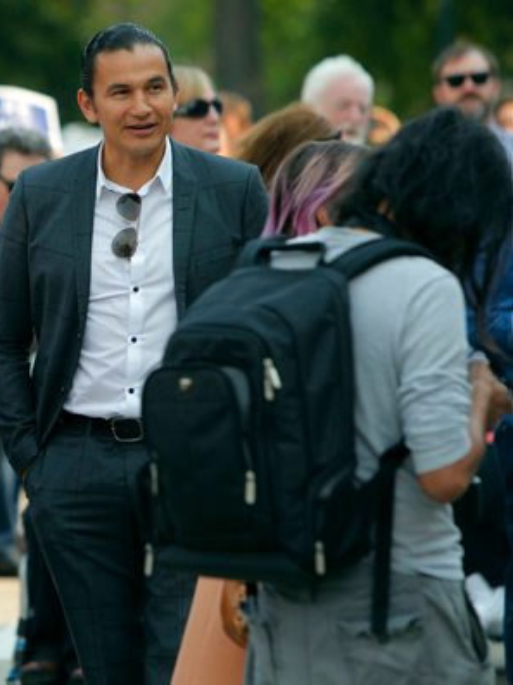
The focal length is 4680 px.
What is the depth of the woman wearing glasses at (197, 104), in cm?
1876.9
